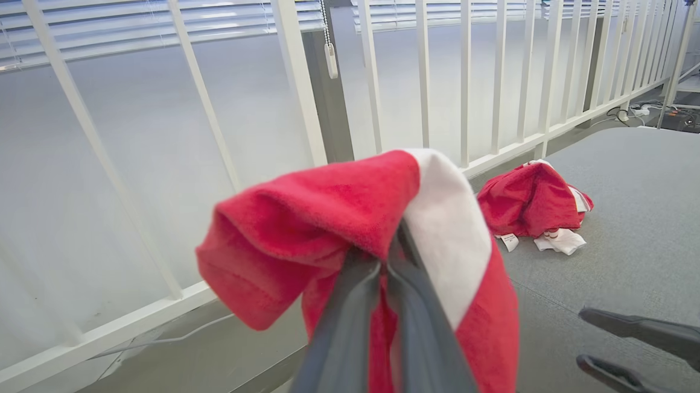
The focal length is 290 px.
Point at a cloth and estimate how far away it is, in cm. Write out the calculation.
Pixel: (531, 205)
Endpoints: (523, 164), (545, 231)
Size in the image = √((545 − 523)² + (231 − 164)²) = 71 px
Real size ≈ 12.1 cm
Depth = focal length × real size / size in the image = 290 × 12.1 / 71 = 49.4 cm
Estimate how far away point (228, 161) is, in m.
0.626
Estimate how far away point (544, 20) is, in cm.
124.3
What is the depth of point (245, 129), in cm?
86.3
